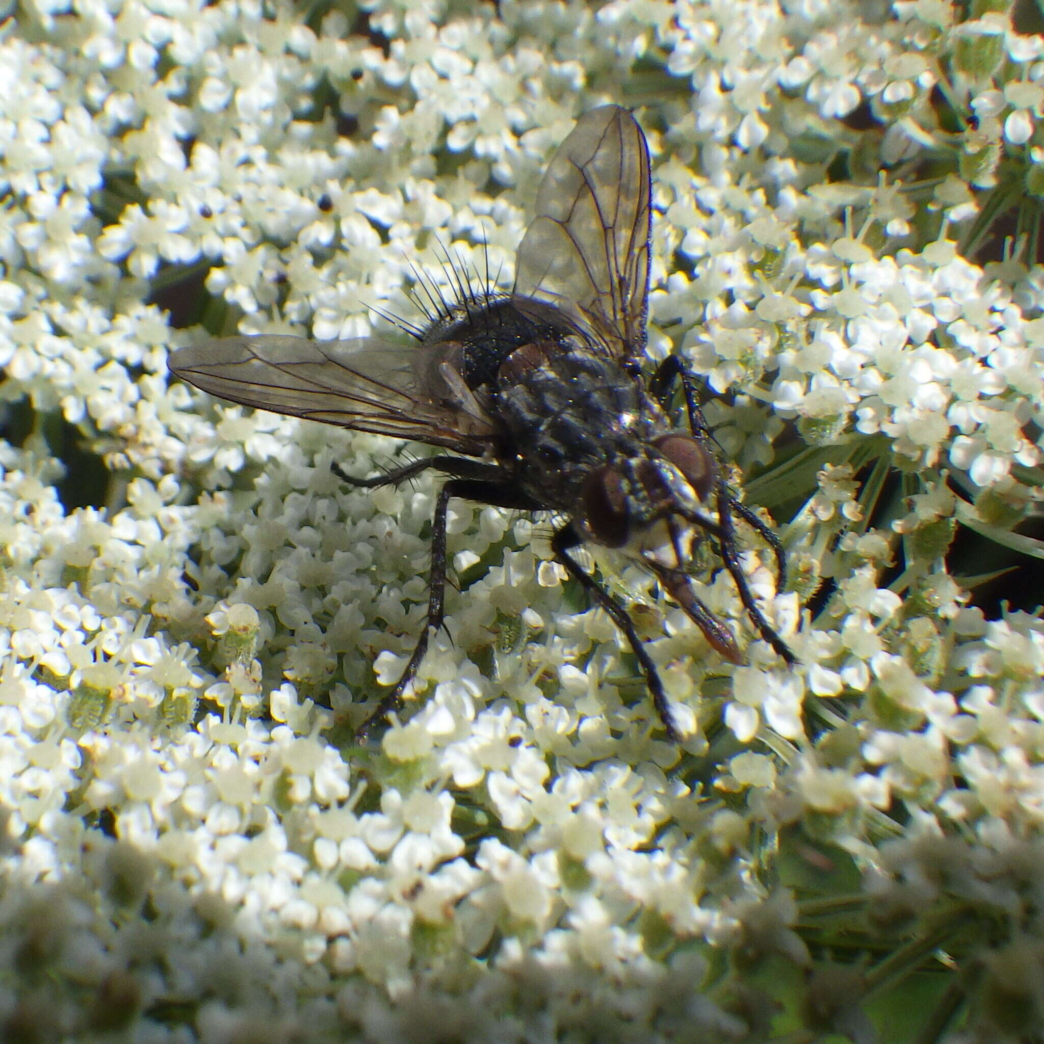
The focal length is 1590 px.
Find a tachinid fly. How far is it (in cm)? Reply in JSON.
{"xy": [534, 398], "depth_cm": 3.6}
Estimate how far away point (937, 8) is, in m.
0.040
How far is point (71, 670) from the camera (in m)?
0.037
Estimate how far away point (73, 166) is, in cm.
4.1
